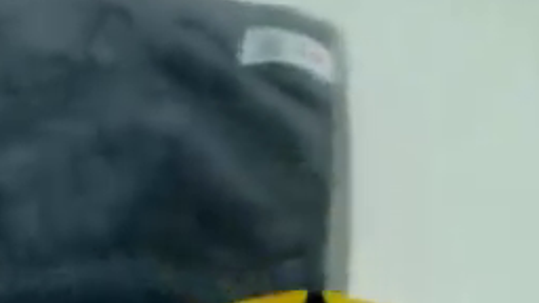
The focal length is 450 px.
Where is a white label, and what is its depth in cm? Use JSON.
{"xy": [266, 45], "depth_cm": 24.5}
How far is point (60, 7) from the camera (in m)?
0.253
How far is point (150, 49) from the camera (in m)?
0.222
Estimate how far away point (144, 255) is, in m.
0.116
